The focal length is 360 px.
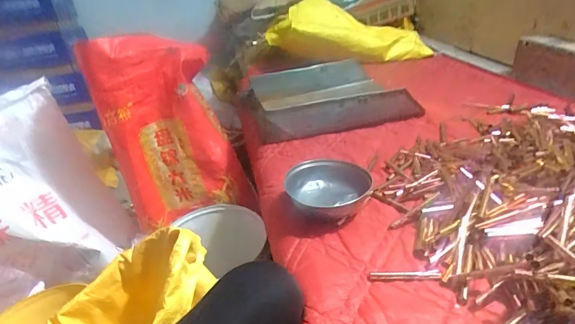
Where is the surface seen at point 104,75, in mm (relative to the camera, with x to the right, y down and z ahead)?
(-383, -181, 748)

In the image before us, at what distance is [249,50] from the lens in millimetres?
2171

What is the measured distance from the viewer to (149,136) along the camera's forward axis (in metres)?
0.86

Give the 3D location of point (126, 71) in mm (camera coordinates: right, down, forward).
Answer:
(-326, -184, 725)

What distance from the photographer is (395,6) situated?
4.917 ft

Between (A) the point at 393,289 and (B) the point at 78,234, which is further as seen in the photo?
(B) the point at 78,234

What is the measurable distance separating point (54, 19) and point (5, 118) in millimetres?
1726

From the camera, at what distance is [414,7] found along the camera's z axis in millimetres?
1535

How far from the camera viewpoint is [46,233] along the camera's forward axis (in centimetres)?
88.2

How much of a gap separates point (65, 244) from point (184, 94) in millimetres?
483

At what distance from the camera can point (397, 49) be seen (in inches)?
50.99

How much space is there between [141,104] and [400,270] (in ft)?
2.13

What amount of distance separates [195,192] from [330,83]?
0.53 metres

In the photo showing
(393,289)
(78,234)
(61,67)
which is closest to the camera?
(393,289)

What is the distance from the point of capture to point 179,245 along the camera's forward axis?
0.54 meters

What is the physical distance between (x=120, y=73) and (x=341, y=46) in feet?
2.57

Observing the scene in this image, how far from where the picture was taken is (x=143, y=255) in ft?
2.04

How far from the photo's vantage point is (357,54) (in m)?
1.31

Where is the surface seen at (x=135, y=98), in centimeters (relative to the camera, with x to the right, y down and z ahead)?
(-33.8, -13.9, 79.2)

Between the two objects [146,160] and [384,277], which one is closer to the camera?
[384,277]

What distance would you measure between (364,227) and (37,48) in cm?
236.5

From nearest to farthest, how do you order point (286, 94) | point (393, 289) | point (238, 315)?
point (238, 315) < point (393, 289) < point (286, 94)

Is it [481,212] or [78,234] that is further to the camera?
[78,234]
